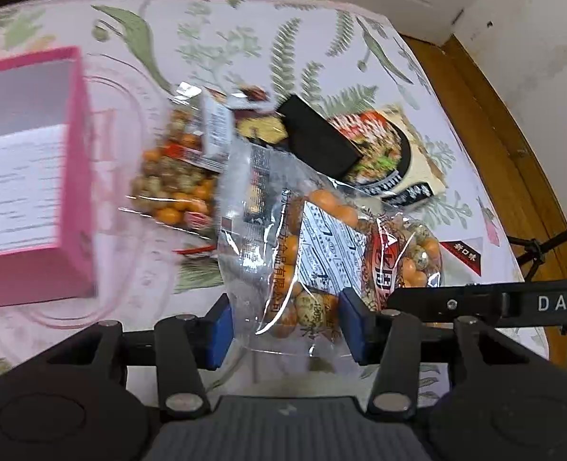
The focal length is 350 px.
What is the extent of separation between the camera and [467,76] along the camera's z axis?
1569 millimetres

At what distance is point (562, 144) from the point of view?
1.161 m

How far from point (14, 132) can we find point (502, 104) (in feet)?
6.012

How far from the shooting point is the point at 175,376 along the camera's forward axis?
0.070 meters

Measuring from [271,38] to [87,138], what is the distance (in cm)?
33.7

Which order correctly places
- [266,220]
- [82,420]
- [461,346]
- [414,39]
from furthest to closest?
1. [414,39]
2. [266,220]
3. [461,346]
4. [82,420]

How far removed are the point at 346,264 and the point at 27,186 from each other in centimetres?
33.3

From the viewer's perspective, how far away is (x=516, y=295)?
12.7cm

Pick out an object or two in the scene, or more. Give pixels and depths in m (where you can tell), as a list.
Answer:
- noodle pack (390,157): 0.399 m
- black packet (319,142): 0.373 m
- open pink box (77,152)

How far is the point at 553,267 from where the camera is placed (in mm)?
1228

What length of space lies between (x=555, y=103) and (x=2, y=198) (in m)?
1.793

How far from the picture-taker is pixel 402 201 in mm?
384

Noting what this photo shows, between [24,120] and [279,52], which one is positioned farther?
[279,52]

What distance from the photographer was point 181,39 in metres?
0.446

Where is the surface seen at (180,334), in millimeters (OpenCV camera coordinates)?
(-28, 28, 90)

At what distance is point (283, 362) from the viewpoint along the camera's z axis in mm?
309

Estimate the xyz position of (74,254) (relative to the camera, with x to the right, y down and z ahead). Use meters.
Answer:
(-0.148, 0.019, 0.221)

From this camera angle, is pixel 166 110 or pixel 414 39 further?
pixel 414 39
